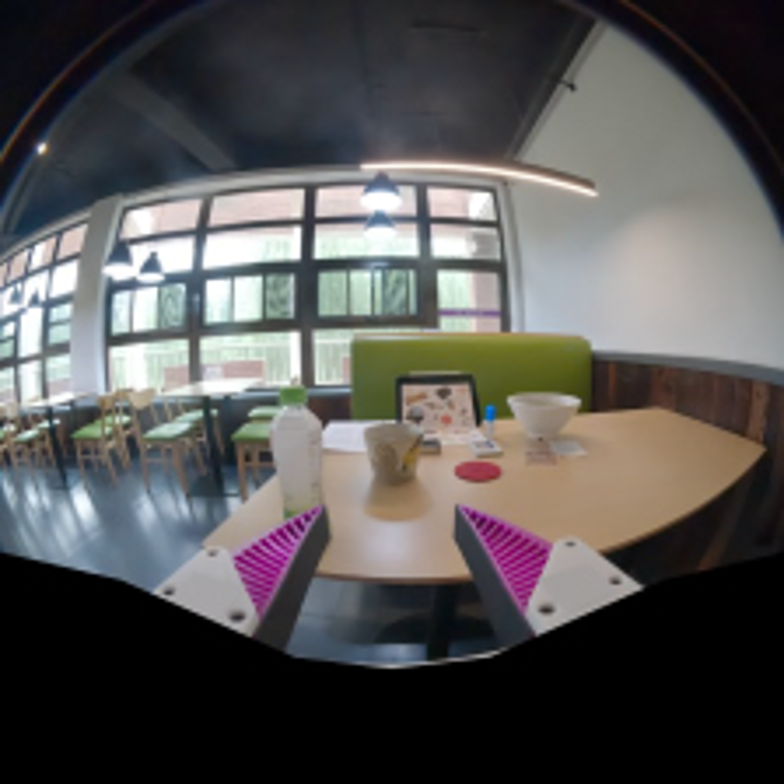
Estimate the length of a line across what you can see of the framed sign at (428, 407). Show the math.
Real size ≈ 23.2 cm
Opposite edges: (397, 407), (474, 407)
Size in the image = 474 - 397 = 77 px
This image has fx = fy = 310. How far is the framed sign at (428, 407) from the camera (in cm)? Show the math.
Distance = focal length × real size / size in the image = 310 × 23.2 / 77 = 93.4 cm
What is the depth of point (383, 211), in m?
2.538
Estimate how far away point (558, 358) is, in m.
1.441
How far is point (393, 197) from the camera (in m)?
1.949
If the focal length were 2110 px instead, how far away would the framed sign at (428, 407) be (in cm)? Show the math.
Distance = focal length × real size / size in the image = 2110 × 23.2 / 77 = 635.7 cm
